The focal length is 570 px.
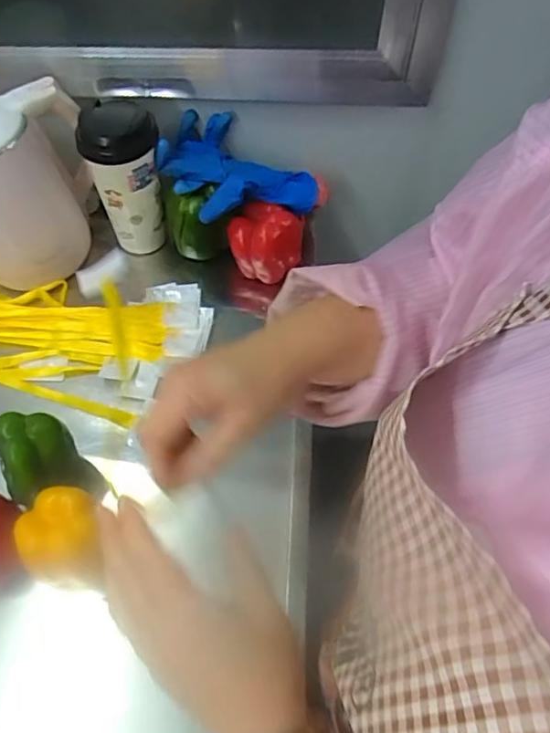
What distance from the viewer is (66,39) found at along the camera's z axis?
817 millimetres

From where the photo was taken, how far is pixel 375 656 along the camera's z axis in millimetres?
265

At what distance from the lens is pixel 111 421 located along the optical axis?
629mm

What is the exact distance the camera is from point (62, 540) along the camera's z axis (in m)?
0.482

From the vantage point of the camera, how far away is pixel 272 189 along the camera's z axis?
0.662 metres

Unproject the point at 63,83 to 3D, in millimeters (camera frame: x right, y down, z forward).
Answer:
(-244, -322, 623)

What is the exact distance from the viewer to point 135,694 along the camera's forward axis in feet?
1.610

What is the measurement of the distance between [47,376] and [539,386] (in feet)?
1.817

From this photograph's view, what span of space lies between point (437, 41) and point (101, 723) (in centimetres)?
70.0

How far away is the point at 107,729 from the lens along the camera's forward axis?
483 mm

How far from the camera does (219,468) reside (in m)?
0.359

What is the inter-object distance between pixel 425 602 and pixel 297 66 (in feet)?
1.807

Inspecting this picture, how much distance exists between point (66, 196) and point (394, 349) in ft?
1.702

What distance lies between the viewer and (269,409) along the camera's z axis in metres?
0.372

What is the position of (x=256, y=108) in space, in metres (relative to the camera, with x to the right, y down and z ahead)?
(-0.027, -0.303, 0.663)

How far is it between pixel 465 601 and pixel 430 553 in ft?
0.091

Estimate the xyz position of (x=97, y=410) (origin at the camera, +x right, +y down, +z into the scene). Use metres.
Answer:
(-0.208, 0.050, 0.636)
